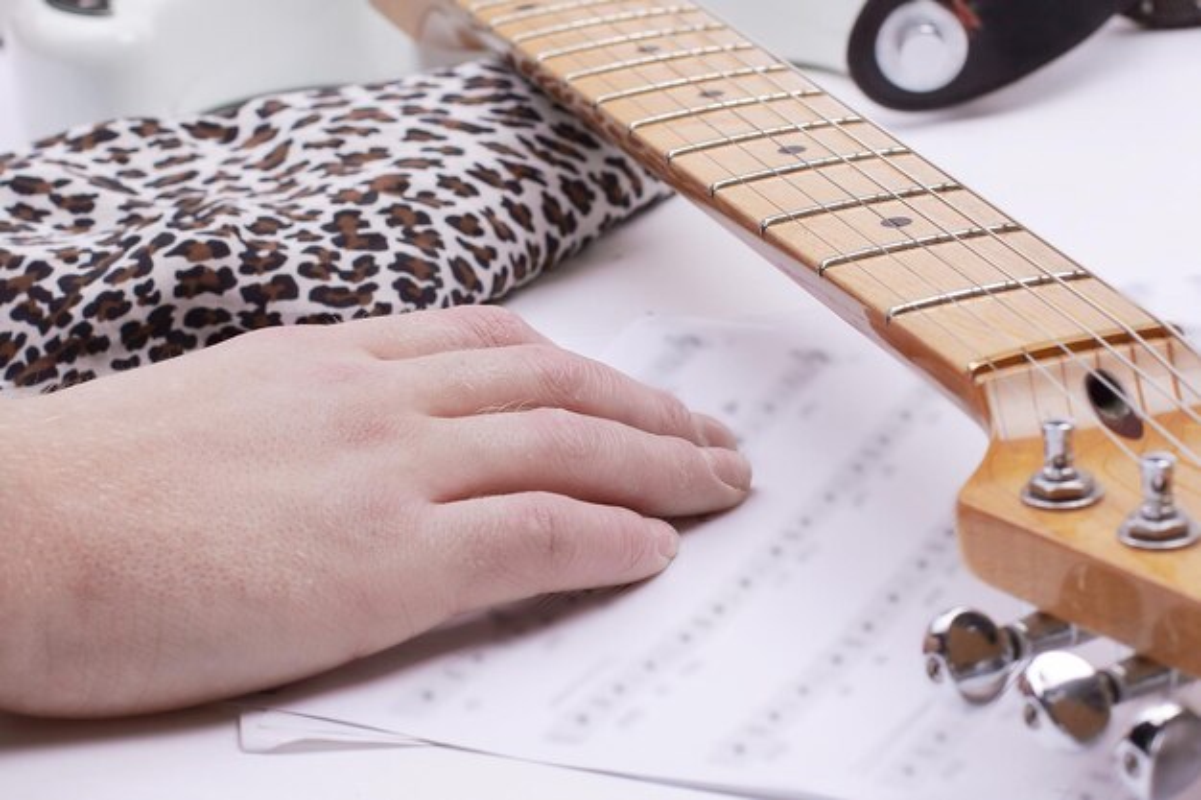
will need to grip the tuning machine button located at <989, 649>, how wide is it
[cm] Reply in plain English.

Maybe 1.7 cm.

Compute the depth of the chrome tuner hardware located at <1084, 693> in camera coordinates. [cm] Reply in plain English.

It's roughly 60.5 cm from the lens.

the depth at the tuning machine button located at <989, 649>, in cm? Reply in plain English.

Roughly 61.5 cm from the viewpoint.

Does the chrome tuner hardware located at <1084, 693> have a width larger than 3 cm? Reply YES or NO.

NO

